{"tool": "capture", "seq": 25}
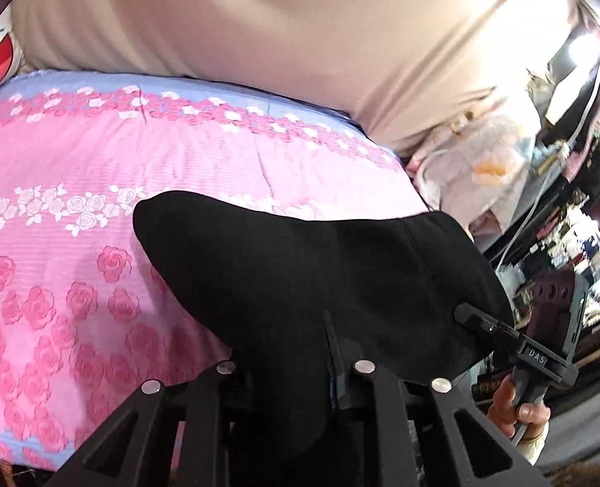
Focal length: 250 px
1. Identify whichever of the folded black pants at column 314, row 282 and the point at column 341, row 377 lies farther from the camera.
the folded black pants at column 314, row 282
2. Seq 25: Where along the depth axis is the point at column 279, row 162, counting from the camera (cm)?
43.2 cm
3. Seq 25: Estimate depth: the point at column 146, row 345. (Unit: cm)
16.9 cm
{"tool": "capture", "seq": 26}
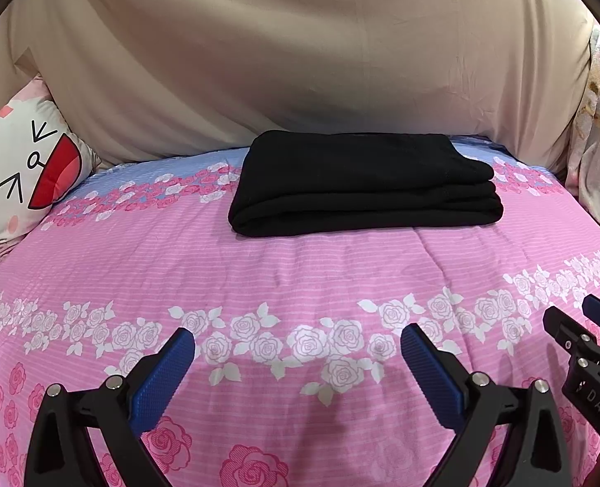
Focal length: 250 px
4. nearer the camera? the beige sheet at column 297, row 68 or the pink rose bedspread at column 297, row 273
the pink rose bedspread
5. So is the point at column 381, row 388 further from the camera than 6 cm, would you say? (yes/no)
yes
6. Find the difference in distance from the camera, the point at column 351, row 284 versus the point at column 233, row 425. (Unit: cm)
8.2 cm
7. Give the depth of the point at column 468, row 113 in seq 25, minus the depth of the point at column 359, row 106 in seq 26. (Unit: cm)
23.7 cm
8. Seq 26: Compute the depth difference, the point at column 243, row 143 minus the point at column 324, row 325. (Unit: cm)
30.1 cm
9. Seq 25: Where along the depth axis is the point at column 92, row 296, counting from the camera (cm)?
16.3 cm
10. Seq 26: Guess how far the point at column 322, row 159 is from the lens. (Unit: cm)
26.5 cm
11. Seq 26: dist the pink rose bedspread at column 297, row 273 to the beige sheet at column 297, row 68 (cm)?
31.1 cm
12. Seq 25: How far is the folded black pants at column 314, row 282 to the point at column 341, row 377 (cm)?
8.1 cm
